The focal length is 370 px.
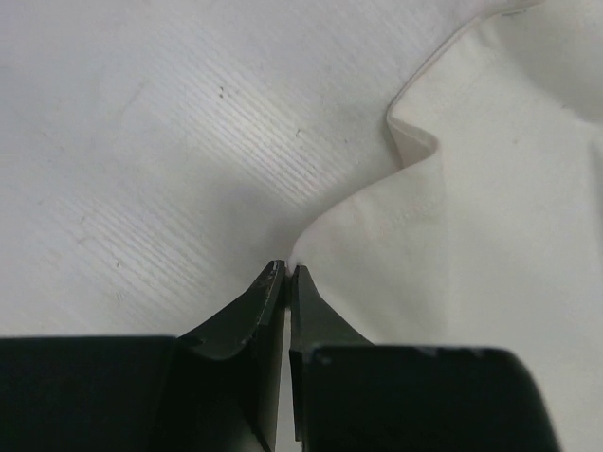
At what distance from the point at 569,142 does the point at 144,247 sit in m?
0.218

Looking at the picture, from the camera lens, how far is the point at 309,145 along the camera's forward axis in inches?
6.79

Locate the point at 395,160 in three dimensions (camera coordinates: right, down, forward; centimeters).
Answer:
(4.5, -3.1, 18.0)

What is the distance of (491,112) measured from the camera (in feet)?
0.604

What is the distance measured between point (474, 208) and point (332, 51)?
0.104 metres

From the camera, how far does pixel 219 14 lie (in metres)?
0.160

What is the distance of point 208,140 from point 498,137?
14.2 centimetres

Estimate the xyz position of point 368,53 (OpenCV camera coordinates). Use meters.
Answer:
(0.031, -0.079, 0.172)

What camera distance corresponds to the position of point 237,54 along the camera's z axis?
0.535 ft

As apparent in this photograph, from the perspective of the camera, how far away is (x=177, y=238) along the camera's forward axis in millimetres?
168

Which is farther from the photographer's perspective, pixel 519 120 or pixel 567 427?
pixel 567 427

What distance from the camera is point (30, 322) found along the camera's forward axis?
16.3 cm

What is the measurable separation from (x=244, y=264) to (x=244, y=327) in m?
0.092

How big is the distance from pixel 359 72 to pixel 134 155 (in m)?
0.108

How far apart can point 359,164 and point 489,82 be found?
7.7 cm

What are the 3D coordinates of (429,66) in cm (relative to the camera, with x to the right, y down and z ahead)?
(6.1, -7.6, 17.7)

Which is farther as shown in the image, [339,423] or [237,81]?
[237,81]

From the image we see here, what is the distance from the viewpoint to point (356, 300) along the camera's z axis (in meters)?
0.186

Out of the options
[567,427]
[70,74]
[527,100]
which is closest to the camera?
[70,74]

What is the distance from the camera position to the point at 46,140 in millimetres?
156

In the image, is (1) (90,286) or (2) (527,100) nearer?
(1) (90,286)

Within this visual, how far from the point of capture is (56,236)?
0.526 ft

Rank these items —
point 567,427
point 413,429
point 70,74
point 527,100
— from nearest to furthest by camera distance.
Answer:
point 413,429
point 70,74
point 527,100
point 567,427
